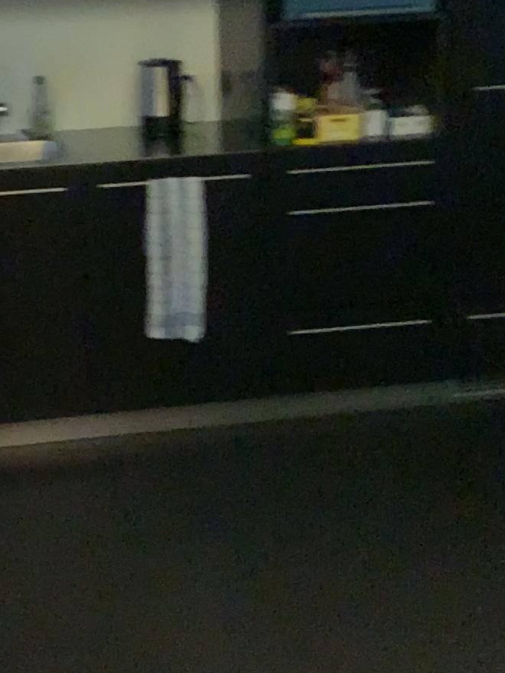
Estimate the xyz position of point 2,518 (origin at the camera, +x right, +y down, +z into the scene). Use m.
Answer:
(-0.68, 0.49, 3.31)

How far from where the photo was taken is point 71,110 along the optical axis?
402cm

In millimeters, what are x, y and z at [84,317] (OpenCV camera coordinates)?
(-507, -57, 3644)

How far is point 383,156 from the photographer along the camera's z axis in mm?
3725

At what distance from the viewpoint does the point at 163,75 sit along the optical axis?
4066 millimetres

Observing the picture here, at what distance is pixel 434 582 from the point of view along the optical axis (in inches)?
119

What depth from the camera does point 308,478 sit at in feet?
11.7

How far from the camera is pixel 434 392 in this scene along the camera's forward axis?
400cm

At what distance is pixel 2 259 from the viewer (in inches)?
138

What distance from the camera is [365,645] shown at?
9.07 ft

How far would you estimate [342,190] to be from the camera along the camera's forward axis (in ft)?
12.2
